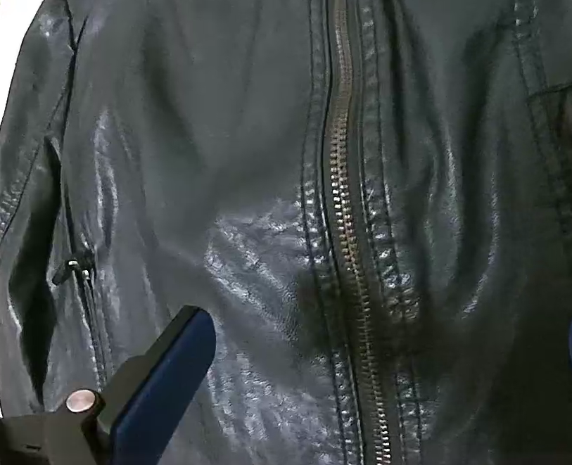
Is the spot at (307, 183) farther from the camera than the spot at (172, 166), or is it the other way around?
=> the spot at (172, 166)
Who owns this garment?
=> Can't tell from the photo.
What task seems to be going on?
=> Possibly handling or folding clothing.
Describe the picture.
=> A shiny black leather jacket with a metal front zipper fills the view, with a dark gripper finger with a blue pad at the lower left.
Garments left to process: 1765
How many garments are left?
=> 1765 garments.
